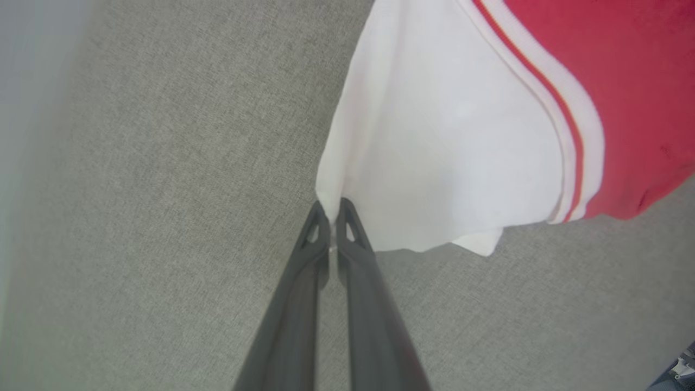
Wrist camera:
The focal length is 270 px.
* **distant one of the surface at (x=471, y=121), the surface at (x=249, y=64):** surface at (x=249, y=64)
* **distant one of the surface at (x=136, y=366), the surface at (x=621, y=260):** surface at (x=136, y=366)
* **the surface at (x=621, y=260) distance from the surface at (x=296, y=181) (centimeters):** 19.7
